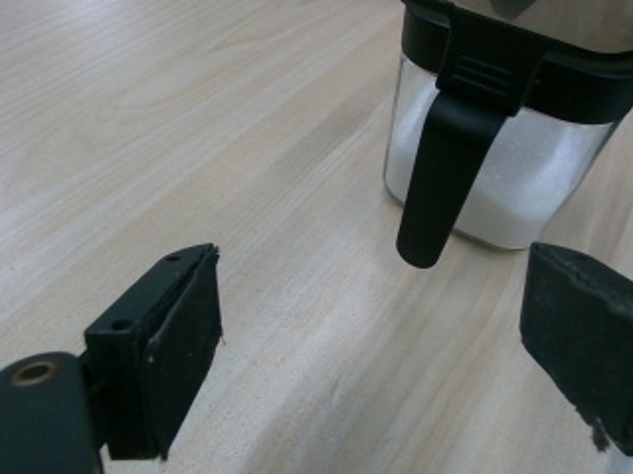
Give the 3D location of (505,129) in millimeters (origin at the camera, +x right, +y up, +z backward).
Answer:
(57, 33, -127)

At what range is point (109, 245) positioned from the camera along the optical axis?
17.7cm

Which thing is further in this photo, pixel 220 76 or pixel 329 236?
pixel 220 76

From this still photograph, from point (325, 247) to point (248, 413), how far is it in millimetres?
69

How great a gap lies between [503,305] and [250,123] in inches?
5.85

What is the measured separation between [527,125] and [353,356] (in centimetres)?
9.2

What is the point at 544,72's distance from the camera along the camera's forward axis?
0.348ft

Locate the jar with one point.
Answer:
[501,149]

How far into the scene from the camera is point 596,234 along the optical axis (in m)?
0.178

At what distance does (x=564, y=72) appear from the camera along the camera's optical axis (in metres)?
0.105

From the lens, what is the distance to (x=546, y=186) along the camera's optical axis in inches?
5.53

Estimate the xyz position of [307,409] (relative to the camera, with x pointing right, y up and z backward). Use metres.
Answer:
(-0.003, -0.055, -0.137)

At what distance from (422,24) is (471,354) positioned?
107 mm

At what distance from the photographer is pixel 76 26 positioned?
0.285m

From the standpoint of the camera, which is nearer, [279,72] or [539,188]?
[539,188]

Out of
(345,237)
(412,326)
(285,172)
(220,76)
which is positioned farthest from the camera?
(220,76)

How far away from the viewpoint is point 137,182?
0.198 m

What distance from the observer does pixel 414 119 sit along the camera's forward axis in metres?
0.144
